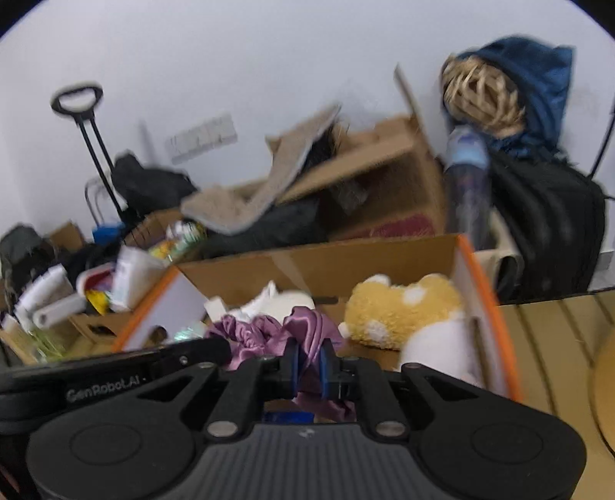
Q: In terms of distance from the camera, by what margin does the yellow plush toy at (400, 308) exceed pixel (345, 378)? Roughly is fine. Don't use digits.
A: five inches
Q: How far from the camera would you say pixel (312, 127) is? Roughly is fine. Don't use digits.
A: eighteen inches
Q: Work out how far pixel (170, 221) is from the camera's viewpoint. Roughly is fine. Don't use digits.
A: twenty-two inches
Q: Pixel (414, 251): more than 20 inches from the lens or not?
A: no
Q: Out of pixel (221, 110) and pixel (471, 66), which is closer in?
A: pixel (471, 66)
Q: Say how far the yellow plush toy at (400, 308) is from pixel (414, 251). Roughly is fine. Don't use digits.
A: three inches
